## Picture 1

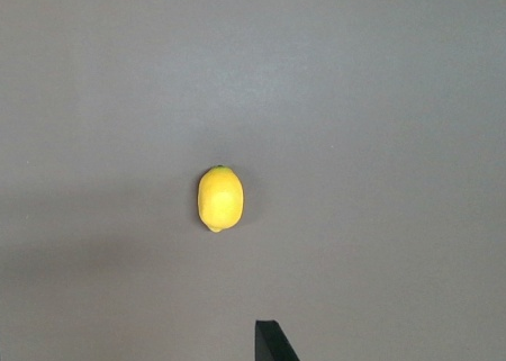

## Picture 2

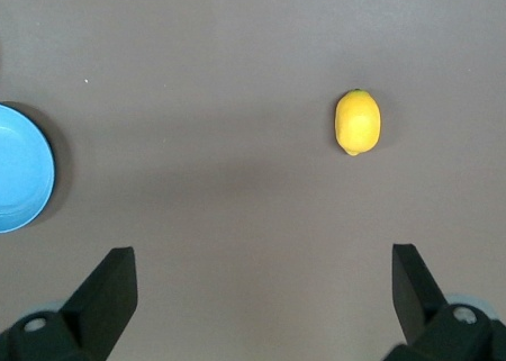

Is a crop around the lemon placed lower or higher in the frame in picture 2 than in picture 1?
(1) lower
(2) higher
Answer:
(2) higher
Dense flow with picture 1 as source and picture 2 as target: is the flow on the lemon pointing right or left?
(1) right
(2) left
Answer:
(1) right
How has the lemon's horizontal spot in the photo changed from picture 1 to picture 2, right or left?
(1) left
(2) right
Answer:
(2) right
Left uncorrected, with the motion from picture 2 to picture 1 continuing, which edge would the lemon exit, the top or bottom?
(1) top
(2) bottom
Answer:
(2) bottom
